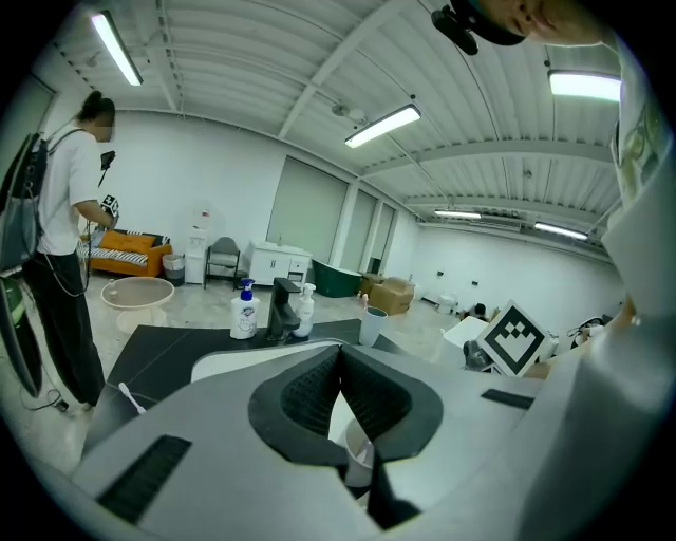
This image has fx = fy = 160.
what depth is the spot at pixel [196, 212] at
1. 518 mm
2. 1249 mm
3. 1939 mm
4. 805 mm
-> 3. 1939 mm
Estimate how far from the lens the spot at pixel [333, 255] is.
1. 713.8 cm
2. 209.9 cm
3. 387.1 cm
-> 3. 387.1 cm
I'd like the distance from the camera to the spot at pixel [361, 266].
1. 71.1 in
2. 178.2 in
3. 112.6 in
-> 2. 178.2 in
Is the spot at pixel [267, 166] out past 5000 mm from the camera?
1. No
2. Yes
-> 1. No
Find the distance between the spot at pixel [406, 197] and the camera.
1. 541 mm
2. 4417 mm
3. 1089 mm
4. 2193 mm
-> 2. 4417 mm
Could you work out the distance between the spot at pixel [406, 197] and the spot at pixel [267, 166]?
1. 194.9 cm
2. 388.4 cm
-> 2. 388.4 cm
